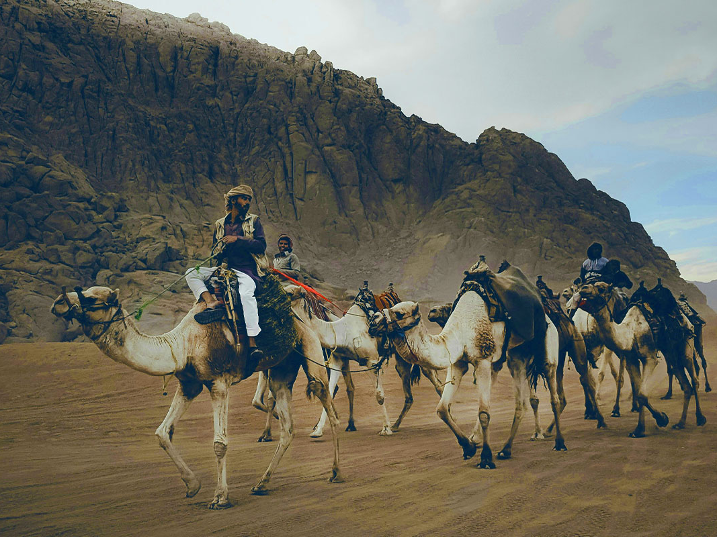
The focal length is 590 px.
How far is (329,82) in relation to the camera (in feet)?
235

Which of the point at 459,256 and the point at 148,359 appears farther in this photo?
the point at 459,256

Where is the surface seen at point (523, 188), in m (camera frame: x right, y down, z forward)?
(19.24, -9.38, 68.73)

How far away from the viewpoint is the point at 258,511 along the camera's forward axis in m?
6.24

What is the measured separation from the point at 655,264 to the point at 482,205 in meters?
20.9

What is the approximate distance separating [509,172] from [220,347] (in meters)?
67.1

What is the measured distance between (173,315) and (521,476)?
1207 inches

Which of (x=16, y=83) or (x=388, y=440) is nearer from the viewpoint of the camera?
(x=388, y=440)

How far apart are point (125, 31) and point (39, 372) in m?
57.0

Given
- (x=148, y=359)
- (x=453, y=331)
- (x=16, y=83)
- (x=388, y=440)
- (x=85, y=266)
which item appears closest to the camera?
(x=148, y=359)

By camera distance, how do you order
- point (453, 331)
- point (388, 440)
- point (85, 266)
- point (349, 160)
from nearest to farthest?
point (453, 331), point (388, 440), point (85, 266), point (349, 160)

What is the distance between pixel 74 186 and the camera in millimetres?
47504

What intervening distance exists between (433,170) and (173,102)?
101ft

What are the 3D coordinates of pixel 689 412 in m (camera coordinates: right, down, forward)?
(7.03, 3.06, 12.45)

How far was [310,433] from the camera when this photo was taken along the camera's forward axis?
12278 mm

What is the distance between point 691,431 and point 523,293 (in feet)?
14.3

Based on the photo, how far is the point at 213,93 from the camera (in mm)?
67617

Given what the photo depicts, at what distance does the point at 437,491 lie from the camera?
22.4 feet

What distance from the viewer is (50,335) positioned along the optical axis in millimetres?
35679

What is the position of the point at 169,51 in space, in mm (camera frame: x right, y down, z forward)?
(-21287, -24448, 66889)

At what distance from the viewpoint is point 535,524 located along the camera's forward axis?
222 inches

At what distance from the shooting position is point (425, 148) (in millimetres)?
72177

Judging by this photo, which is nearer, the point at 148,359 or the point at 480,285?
the point at 148,359
